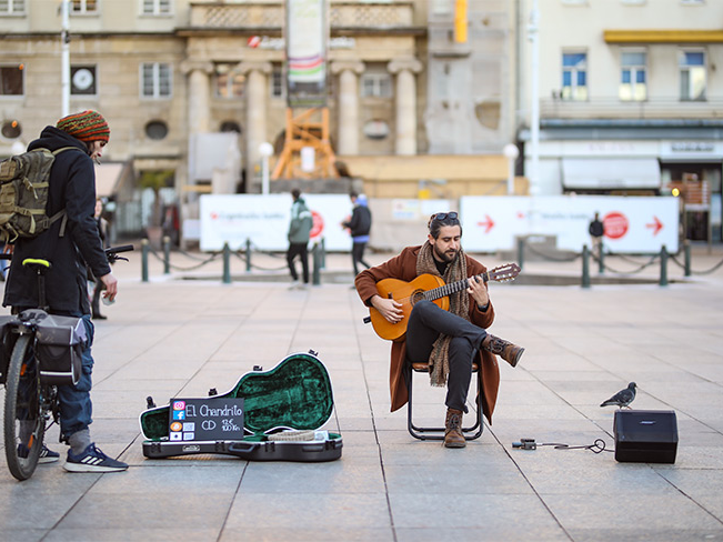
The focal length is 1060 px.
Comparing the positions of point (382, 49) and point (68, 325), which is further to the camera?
point (382, 49)

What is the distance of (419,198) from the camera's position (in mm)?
38381

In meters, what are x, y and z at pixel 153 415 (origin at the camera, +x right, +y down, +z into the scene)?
(-1.22, 0.85, 6.22)

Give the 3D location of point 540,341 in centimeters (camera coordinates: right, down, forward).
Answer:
(207, 82, 1229)

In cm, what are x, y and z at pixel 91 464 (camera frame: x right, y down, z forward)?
(-148, 106, 580)

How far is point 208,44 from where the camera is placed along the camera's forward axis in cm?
4445

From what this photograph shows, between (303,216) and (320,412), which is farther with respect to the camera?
(303,216)

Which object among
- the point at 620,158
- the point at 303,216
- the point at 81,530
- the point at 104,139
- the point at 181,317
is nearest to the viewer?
the point at 81,530

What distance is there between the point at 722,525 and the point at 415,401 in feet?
11.6

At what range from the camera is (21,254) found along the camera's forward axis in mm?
5687

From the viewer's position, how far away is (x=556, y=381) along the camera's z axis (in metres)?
9.29

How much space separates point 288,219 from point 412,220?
4917 millimetres

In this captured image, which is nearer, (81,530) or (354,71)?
(81,530)

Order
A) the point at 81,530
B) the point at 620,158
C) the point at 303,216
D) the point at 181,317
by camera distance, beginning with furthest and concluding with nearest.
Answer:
the point at 620,158
the point at 303,216
the point at 181,317
the point at 81,530

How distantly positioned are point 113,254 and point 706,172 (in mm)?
40230

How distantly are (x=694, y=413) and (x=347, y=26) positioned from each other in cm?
3837

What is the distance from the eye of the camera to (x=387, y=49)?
4478 cm

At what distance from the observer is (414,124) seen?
45100 millimetres

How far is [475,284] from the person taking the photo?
20.9 ft

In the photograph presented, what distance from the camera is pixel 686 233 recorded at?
1689 inches

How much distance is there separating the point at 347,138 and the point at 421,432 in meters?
38.2

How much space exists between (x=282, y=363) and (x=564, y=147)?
3812 centimetres

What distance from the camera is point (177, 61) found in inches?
1794
